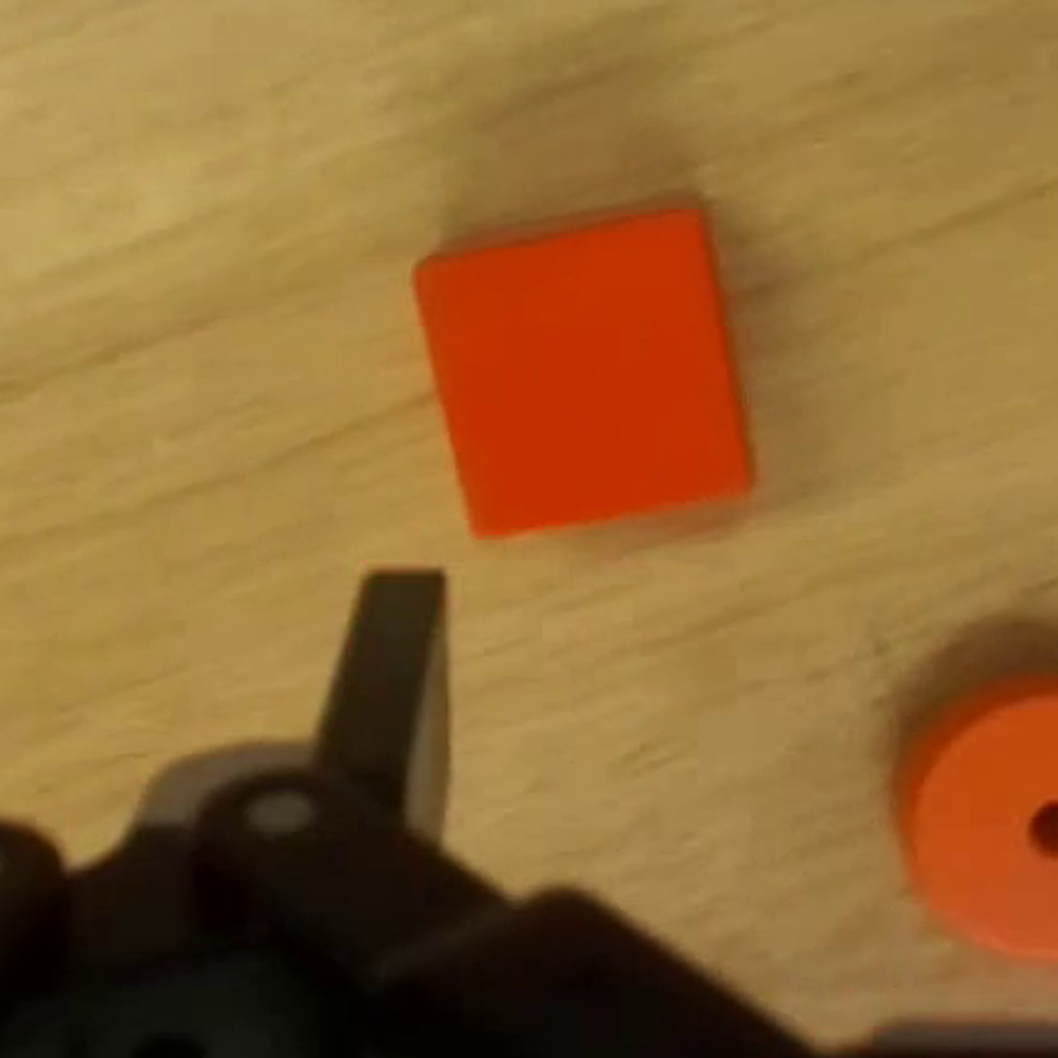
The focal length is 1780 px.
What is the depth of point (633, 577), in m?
0.228
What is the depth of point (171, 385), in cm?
22.7
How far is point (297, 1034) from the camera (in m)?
0.113
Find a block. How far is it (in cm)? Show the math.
Pixel: (575, 329)
Opposite edges: (557, 229), (611, 518)
Size in pixels = √((611 - 557)² + (518 - 229)²) = 294 px
Real size ≈ 3.2 cm
Depth = focal length · real size / size in pixels = 1780 · 3.2 / 294 = 19.4 cm
